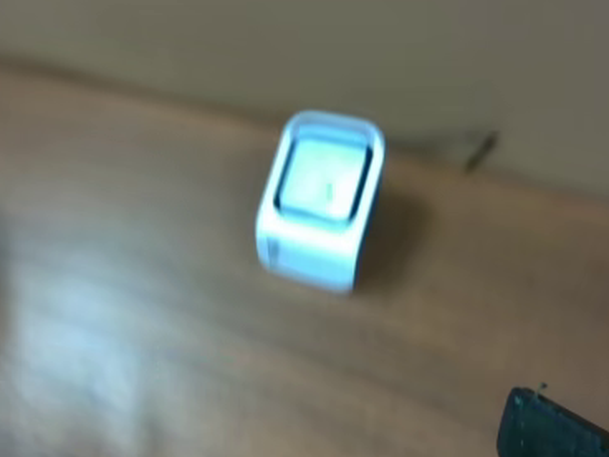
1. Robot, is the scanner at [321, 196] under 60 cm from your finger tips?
Yes
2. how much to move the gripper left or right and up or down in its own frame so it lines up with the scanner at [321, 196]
Right by 6.5 cm / down by 10.2 cm
